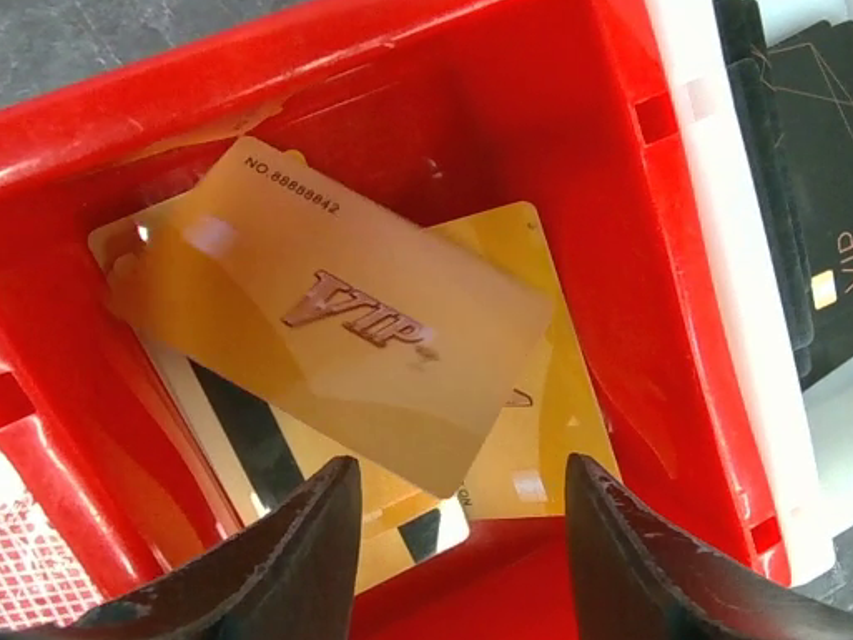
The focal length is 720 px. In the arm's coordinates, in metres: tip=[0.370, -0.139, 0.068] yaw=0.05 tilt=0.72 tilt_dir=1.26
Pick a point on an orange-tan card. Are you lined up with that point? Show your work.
Orange-tan card: pixel (348, 315)
Going straight down, the gripper lands at: (443, 452)
Gap right in the image ≈ -0.018 m
Gap up in the image ≈ 0.031 m
Image right, in the arm's axes = (cos(yaw), sin(yaw)) = (cos(0.05), sin(0.05)) = (0.999, 0.050)
Image up, in the arm's axes = (-sin(yaw), cos(yaw)) = (-0.050, 0.999)
Move = gap right × image right + gap up × image up = -0.018 × (0.999, 0.050) + 0.031 × (-0.050, 0.999) = (-0.020, 0.030) m
Target = tip + move = (0.370, -0.139) + (-0.020, 0.030) = (0.350, -0.109) m
Distance to move = √((-0.020)² + 0.030²) = 0.036 m
Lined up (within 0.02 m)? 0.036 ≥ 0.02, so no
